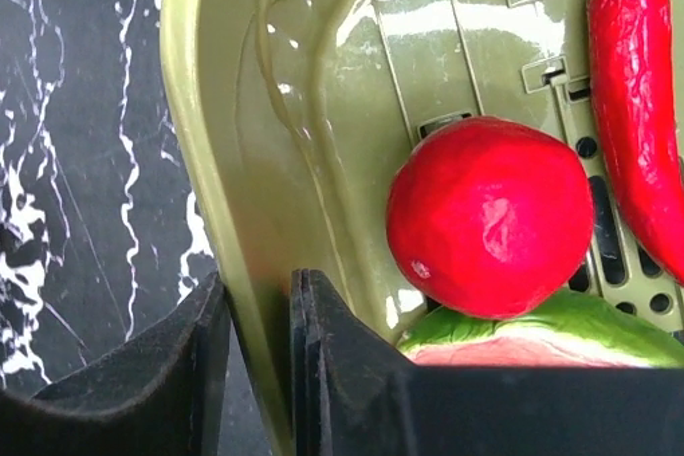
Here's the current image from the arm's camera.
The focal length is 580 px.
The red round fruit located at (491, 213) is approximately 7 centimetres in width.
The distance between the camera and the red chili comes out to 21 centimetres.
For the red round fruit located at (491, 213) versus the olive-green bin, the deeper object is the olive-green bin.
